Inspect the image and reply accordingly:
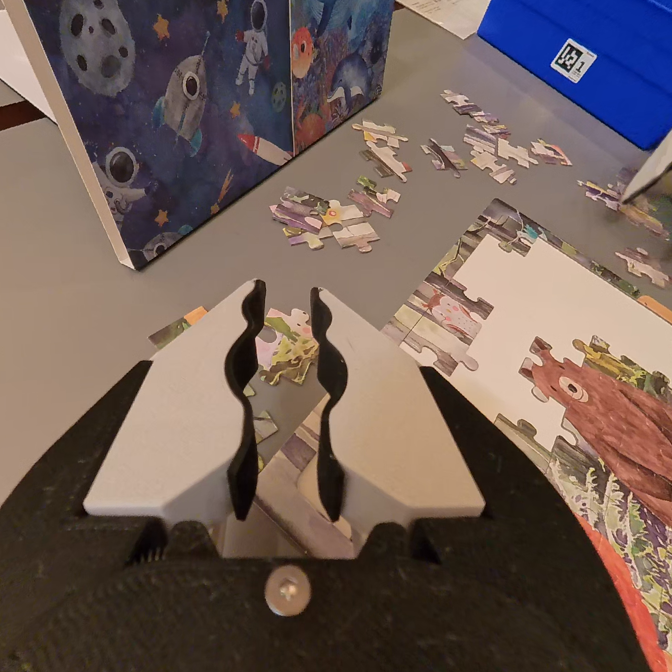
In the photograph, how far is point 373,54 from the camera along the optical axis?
32.0 centimetres

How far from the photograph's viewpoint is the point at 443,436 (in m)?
0.080

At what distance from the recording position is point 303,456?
0.561ft

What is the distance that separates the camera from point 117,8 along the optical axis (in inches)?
5.18

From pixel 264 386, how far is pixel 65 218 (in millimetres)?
142

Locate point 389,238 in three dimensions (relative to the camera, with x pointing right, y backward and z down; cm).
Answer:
(3.4, -26.6, -6.6)

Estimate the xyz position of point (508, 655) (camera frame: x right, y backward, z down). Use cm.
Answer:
(2.0, -4.8, 3.7)

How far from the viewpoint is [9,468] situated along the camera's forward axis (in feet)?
0.433

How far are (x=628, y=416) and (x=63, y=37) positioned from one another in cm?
32.5

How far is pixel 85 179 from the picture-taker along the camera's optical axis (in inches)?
6.03

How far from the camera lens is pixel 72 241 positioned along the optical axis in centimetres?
18.7

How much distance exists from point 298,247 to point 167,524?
195 millimetres

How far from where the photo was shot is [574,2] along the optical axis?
17.92 inches

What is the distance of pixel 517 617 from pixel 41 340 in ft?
0.620

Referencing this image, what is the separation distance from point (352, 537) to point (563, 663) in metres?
0.122

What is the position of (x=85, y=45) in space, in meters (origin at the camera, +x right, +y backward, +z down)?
(-0.089, -0.126, -0.104)

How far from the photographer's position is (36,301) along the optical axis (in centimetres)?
16.6
